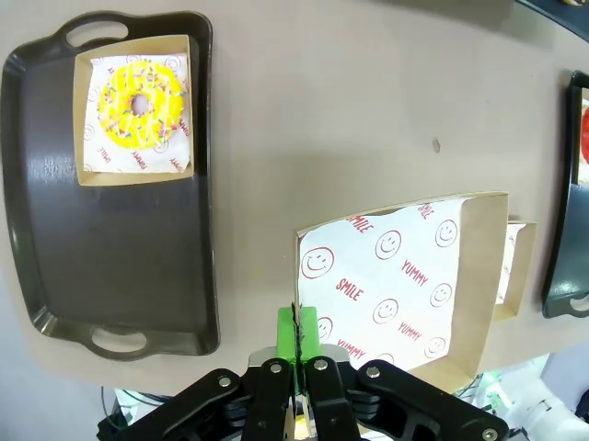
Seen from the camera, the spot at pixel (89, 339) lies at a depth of 14.6 inches.
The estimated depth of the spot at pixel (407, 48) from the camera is 12.9 inches.
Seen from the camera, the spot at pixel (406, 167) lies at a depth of 14.3 inches.
